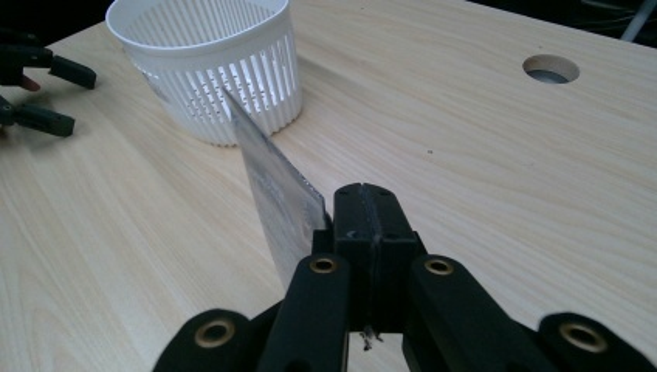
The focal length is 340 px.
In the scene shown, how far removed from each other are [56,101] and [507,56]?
0.506 m

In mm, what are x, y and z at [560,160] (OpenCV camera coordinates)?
(181, -20, 261)

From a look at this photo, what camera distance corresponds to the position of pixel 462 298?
2.46 inches

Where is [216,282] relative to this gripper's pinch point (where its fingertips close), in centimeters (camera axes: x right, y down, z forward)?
(-8.5, 6.0, 11.6)

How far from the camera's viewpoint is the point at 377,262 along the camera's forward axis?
3.15 inches

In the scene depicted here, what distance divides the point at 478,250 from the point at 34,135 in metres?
0.438

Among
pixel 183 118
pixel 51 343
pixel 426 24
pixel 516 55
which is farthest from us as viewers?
pixel 426 24

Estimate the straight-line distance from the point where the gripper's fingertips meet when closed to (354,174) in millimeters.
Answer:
163

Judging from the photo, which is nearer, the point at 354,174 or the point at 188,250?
the point at 188,250

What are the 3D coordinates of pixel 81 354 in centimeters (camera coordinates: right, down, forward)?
(-15.4, 10.5, 20.9)

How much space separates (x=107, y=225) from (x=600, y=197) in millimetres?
372

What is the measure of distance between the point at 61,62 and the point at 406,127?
377 millimetres

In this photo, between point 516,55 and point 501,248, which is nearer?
point 501,248

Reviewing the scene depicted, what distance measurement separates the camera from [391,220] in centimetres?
8.8

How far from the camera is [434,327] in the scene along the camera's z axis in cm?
6.1

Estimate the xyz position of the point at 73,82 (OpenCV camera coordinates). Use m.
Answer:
(-0.291, -0.118, 0.383)

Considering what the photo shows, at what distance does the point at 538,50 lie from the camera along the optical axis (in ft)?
1.151

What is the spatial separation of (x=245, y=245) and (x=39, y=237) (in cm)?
17.4

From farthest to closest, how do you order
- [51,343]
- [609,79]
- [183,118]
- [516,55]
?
[516,55]
[609,79]
[183,118]
[51,343]

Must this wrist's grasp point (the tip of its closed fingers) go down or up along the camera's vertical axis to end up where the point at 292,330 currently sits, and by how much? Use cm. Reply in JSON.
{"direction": "down", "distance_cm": 1.7}

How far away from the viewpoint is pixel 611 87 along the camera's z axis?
30.4cm

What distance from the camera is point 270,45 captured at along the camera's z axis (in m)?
0.248

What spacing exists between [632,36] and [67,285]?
180.7 cm

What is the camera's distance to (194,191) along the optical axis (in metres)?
0.280

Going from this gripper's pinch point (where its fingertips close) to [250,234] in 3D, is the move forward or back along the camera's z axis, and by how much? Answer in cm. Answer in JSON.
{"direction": "forward", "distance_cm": 13.7}

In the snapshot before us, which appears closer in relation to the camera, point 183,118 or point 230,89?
point 230,89

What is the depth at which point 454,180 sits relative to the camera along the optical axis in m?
0.260
